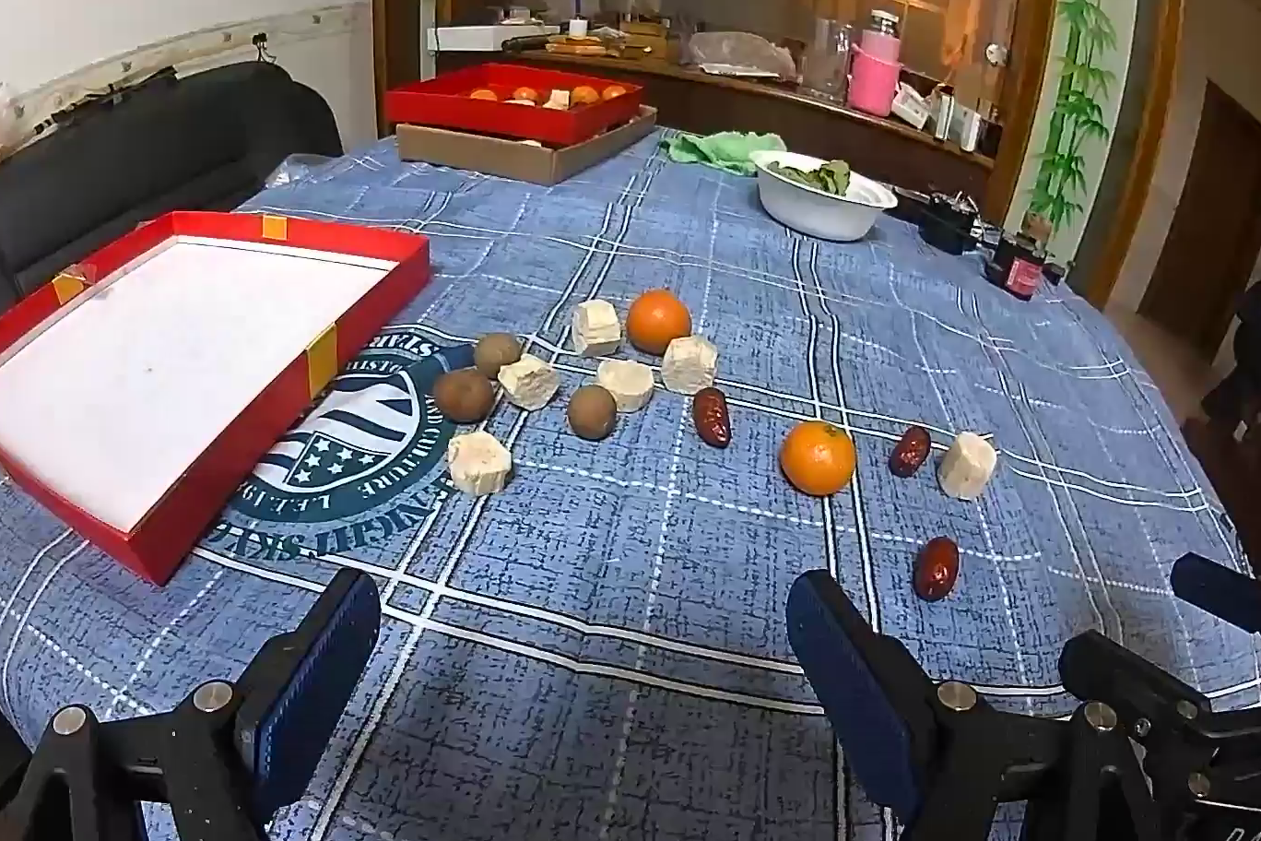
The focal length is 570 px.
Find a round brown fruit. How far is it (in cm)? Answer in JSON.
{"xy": [465, 396], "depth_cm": 24.2}
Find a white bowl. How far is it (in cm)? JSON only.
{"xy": [813, 212], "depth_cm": 44.6}
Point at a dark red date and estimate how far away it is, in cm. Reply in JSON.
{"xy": [711, 412], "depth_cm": 24.9}
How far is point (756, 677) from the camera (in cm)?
16.5
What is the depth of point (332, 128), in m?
1.250
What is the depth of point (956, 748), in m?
0.055
